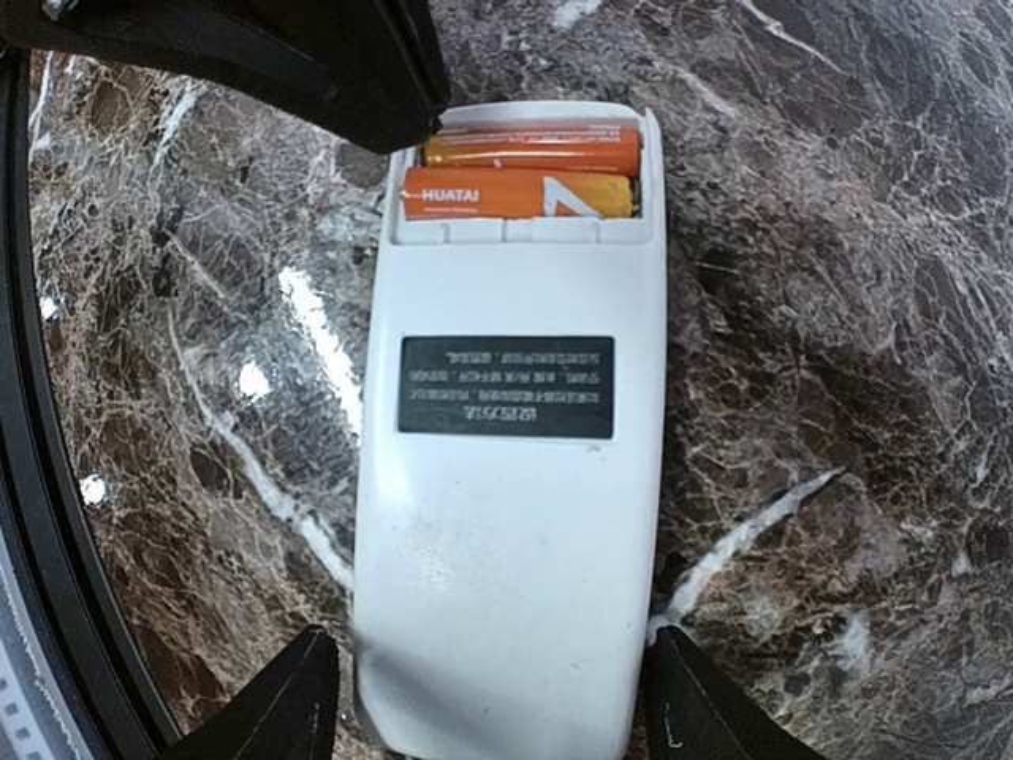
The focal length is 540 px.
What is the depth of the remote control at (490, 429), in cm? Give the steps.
Real span: about 5.2 cm
Edge pixels: (363, 422), (662, 439)
Apparent span = sqrt((662 - 363)^2 + (439 - 422)^2) = 299 px
Depth = focal length * real span / apparent span = 540 * 5.2 / 299 = 9.4 cm
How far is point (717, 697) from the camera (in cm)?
6.6
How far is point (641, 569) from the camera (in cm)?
8.3
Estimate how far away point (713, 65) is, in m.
0.107
